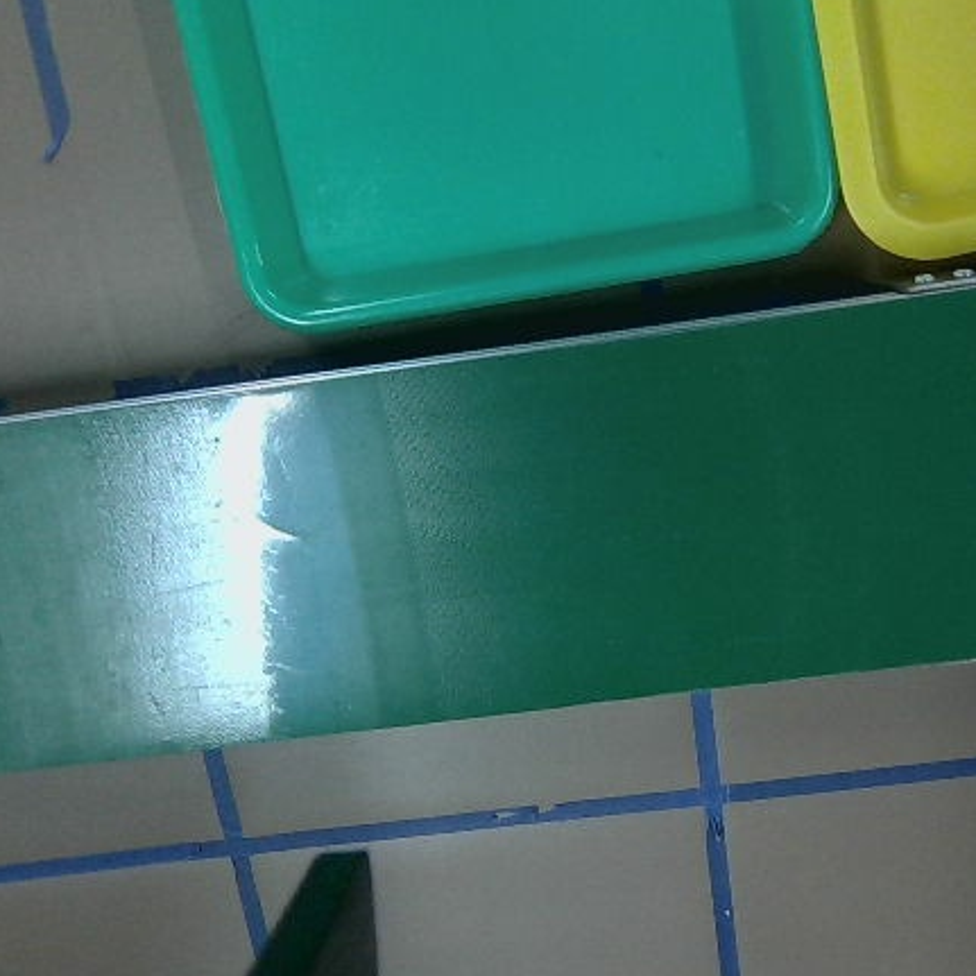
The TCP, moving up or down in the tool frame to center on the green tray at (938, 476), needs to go 3.4 centimetres up.
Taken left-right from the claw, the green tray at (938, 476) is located 11.6 centimetres right.
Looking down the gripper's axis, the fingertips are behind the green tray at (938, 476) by 25.8 centimetres.
